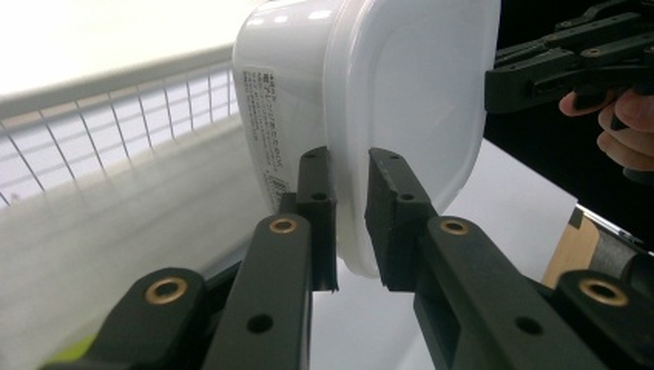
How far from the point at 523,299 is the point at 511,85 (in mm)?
146

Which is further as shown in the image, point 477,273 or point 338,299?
point 338,299

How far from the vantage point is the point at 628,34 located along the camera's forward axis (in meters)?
0.181

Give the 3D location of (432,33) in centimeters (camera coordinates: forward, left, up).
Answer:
(14.5, -4.6, 6.6)

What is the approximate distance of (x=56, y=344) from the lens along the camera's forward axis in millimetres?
226

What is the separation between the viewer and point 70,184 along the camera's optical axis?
1.015 ft

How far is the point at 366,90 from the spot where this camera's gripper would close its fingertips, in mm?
36

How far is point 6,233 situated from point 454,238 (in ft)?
1.138

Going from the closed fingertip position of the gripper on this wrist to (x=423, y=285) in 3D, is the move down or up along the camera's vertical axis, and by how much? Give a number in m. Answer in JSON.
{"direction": "down", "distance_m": 0.023}

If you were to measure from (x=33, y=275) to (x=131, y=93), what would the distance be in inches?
10.31

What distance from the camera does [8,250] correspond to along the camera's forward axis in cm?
26.0

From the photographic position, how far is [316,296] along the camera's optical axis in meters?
0.303

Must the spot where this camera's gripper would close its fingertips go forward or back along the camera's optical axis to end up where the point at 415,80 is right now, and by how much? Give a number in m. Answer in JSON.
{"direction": "forward", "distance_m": 0.043}

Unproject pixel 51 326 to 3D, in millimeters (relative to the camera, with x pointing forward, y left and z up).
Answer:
(232, 192, -98)

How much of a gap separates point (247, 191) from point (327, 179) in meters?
0.266

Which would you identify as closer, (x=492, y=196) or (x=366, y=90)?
(x=366, y=90)

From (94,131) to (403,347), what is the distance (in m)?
0.395

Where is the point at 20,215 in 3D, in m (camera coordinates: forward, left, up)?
(0.282, 0.260, -0.025)

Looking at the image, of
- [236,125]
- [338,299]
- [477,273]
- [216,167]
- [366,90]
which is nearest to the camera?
[477,273]

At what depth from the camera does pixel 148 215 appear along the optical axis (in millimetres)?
305

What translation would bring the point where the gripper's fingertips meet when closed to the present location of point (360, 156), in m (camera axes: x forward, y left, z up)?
(0.010, -0.002, 0.012)

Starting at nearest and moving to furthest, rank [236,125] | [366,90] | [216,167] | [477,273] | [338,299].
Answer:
[477,273]
[366,90]
[338,299]
[216,167]
[236,125]

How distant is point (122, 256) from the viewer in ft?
0.901

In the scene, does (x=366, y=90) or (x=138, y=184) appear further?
(x=138, y=184)

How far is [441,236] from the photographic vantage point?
0.074m

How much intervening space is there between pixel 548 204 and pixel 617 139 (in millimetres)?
295

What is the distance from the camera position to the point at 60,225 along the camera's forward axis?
28.1 cm
